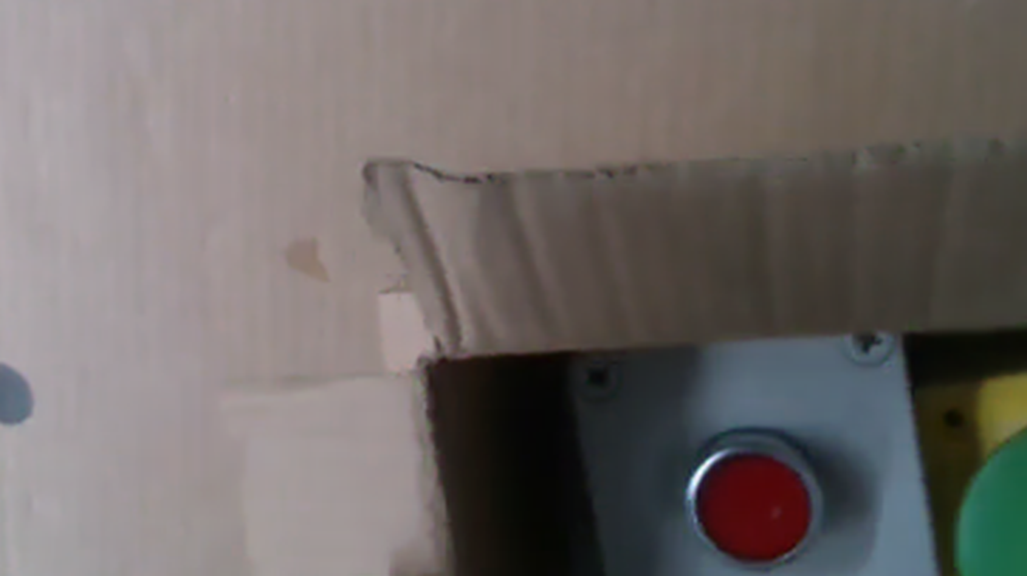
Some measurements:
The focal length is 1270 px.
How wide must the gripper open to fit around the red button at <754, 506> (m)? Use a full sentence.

To grasp the red button at <754, 506>, the gripper must open about 0.023 m.

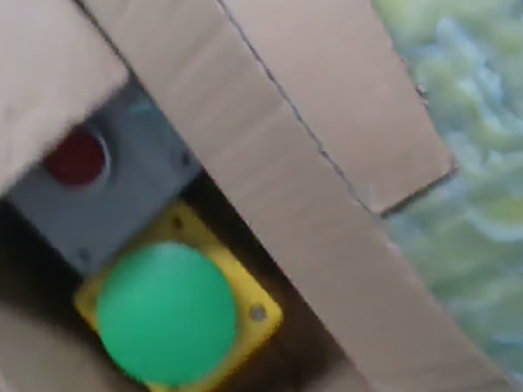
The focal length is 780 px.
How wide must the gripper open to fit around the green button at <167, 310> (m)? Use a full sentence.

To grasp the green button at <167, 310>, the gripper must open about 0.057 m.

